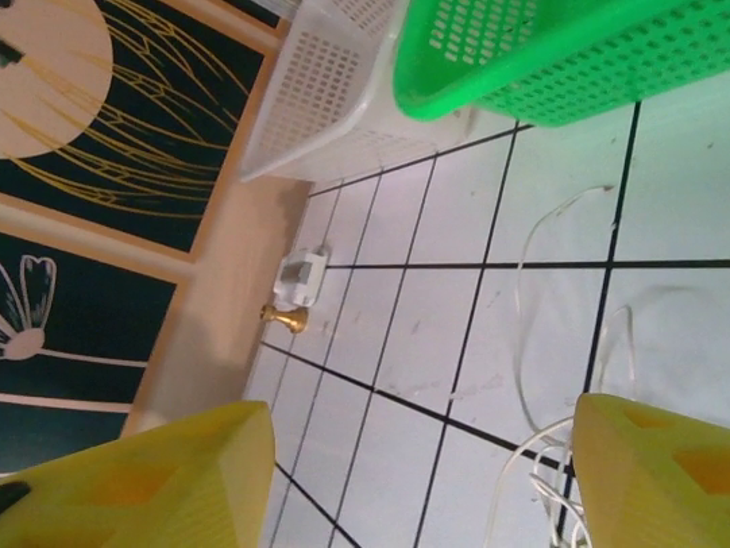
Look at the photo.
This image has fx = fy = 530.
<question>Should a rope on the green basket at (x=533, y=41) be pulled rightwards to centre it in the frame?</question>
<answer>No</answer>
<question>Which of the image's two halves, left or right, should you print if you want the part of the green basket at (x=533, y=41) out of the print?</question>
<answer>Left</answer>
